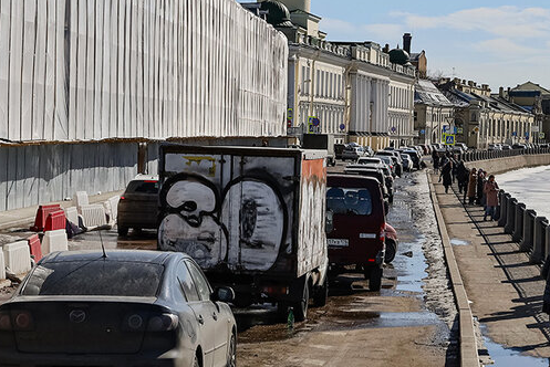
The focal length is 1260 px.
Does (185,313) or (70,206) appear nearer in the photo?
(185,313)

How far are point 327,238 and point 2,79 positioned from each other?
13328 millimetres

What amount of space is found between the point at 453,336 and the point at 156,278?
24.8 ft

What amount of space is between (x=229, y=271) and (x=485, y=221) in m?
28.9

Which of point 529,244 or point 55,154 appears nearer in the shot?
point 529,244

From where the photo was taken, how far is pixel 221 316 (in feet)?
39.0

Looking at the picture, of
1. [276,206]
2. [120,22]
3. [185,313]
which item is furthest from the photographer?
[120,22]

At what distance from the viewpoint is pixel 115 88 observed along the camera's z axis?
45.1 meters

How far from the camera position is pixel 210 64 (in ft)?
215

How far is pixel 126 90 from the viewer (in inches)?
1855

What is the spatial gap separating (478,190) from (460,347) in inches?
1600

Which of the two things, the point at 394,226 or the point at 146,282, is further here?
the point at 394,226

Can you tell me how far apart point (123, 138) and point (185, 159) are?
3052cm

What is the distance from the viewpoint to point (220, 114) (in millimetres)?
68535

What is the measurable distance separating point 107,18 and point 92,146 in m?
4.52

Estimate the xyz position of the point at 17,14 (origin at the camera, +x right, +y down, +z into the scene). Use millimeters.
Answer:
(-6728, -4424, 33437)

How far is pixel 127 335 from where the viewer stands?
397 inches

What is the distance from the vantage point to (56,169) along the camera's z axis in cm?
4137

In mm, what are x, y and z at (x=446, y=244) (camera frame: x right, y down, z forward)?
(4481, 1608, 32865)

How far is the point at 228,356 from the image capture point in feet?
40.1

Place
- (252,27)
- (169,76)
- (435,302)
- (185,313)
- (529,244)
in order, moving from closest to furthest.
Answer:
(185,313)
(435,302)
(529,244)
(169,76)
(252,27)

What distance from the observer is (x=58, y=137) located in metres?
37.6

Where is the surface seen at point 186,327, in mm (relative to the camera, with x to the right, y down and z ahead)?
(-713, 1169, 10388)
